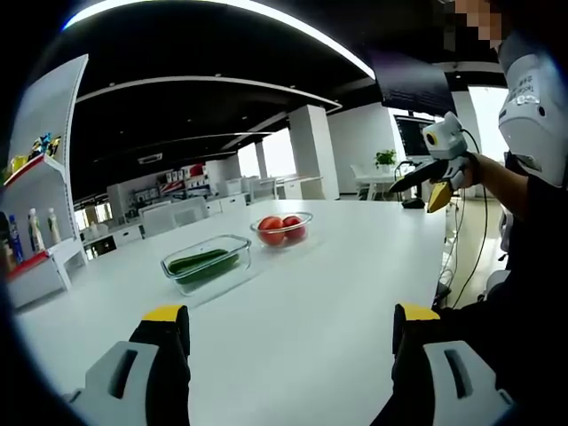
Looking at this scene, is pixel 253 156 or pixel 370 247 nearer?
pixel 370 247

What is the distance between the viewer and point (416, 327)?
6.5 cm

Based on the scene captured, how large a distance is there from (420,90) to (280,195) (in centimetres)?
276.5

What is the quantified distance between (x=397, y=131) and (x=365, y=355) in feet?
15.977

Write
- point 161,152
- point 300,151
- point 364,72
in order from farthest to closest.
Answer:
point 161,152
point 300,151
point 364,72

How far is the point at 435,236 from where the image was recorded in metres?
0.355

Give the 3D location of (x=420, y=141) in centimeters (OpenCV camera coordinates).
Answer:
(67.5, -38.4, 74.5)

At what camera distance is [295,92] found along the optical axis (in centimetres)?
332.6

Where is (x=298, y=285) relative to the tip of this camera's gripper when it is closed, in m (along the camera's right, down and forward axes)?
(0.017, 0.070, 0.185)

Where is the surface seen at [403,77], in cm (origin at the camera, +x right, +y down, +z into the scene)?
(55.3, -67.4, 60.0)

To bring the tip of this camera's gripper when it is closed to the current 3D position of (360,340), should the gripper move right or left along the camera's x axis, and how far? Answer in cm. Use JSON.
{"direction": "right", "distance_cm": 8.4}

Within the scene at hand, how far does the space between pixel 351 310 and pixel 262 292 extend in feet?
0.509

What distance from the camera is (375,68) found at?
58.7 centimetres

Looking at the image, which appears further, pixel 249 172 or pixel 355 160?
pixel 249 172

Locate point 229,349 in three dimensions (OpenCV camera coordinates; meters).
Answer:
(-0.076, 0.167, 0.182)

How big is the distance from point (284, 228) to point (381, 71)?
82.9cm

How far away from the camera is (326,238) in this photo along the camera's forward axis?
499 millimetres

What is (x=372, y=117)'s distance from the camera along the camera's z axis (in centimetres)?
402.4

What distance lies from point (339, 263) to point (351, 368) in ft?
0.764

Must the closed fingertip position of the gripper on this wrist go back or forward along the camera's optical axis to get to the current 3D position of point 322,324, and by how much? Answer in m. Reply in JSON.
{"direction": "forward", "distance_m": 0.086}

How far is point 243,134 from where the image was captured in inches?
208.47

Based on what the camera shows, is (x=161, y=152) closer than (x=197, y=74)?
No

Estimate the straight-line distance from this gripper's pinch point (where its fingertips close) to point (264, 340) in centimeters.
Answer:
13.1

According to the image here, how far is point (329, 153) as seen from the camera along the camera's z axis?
14.521 feet

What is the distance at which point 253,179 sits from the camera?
9.481 ft

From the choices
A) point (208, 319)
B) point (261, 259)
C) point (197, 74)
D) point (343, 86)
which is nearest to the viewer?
point (208, 319)

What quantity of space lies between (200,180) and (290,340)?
6902 mm
